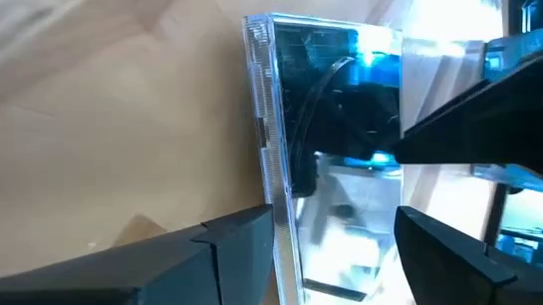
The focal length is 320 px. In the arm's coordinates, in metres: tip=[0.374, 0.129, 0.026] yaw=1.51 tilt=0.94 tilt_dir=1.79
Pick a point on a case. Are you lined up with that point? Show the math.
Case: pixel (323, 114)
Going straight down, the gripper lands at: (304, 211)
Offset right in the picture ≈ 0.009 m
Offset up in the picture ≈ 0.036 m
Picture right, in the arm's axes = (cos(yaw), sin(yaw)) = (cos(1.51), sin(1.51)) = (0.061, 0.998)
Picture up, in the arm's axes = (-sin(yaw), cos(yaw)) = (-0.998, 0.061)
Move = offset right * picture right + offset up * picture up = 0.009 * (0.061, 0.998) + 0.036 * (-0.998, 0.061) = (-0.035, 0.011) m
Target = tip + move = (0.374, 0.129) + (-0.035, 0.011) = (0.339, 0.140) m
Length of the move = sqrt((-0.035)^2 + 0.011^2) = 0.037 m
Lined up (within 0.02 m)? 0.037 >= 0.02, so no
